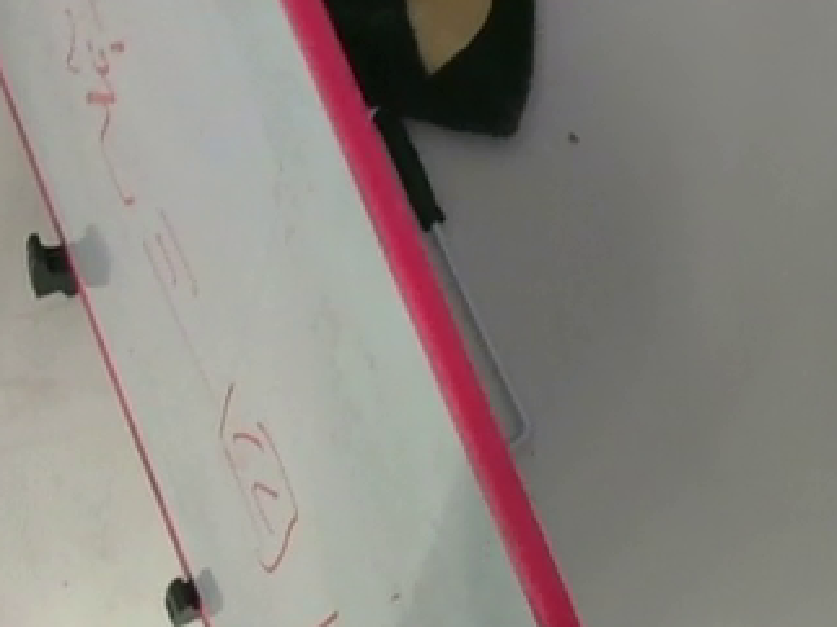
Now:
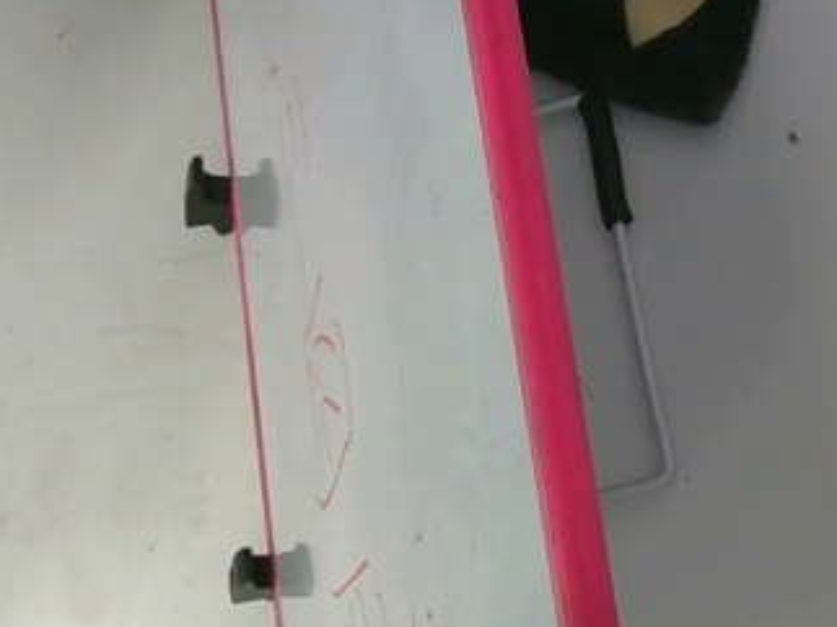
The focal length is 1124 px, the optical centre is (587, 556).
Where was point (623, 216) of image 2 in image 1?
[436, 217]
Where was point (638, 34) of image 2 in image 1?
[431, 63]
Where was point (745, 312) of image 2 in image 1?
[558, 294]
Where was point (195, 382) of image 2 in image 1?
[73, 424]
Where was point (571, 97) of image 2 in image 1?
[371, 115]
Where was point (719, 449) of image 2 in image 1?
[555, 419]
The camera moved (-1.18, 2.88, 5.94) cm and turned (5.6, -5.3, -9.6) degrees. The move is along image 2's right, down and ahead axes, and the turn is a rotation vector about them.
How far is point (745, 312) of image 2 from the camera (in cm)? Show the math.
Same point in image 1: (558, 294)
Lens distortion: small
With the camera's turn undone = (558, 294) rotated by (-5.6, 5.3, 9.6) degrees = (696, 414)
Shift in y = 414 − 312 = 102 px
Pixels from centre = 414 − 556 = -142 px
Depth = (focal length × move down − pixels from centre × move ahead) ÷ shift = (1124 × 2.88 − (-142) × 5.94) ÷ 102 = (3237.12 − (-843.48)) ÷ 102 = 4080.6 ÷ 102 = 40.0 cm
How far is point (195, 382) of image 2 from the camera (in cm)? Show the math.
Same point in image 1: (73, 424)
Lens distortion: small
With the camera's turn undone = (73, 424) rotated by (-5.6, 5.3, 9.6) degrees = (216, 465)
Shift in y = 465 − 382 = 83 px
Pixels from centre = 465 − 556 = -91 px
Depth = (focal length × move down − pixels from centre × move ahead) ÷ shift = (1124 × 2.88 − (-91) × 5.94) ÷ 83 = (3237.12 − (-540.54)) ÷ 83 = 3777.66 ÷ 83 = 45.5 cm
